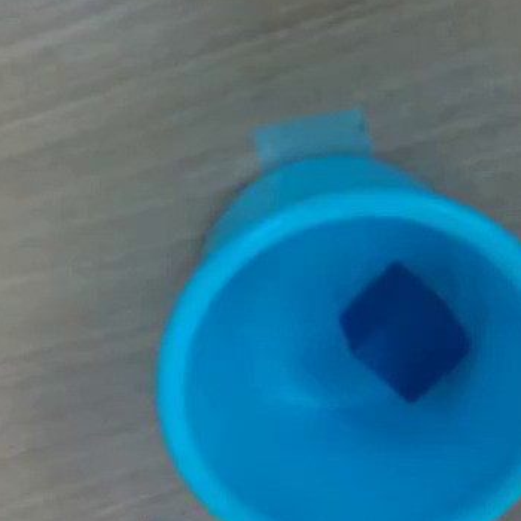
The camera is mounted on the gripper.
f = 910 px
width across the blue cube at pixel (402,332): 4cm
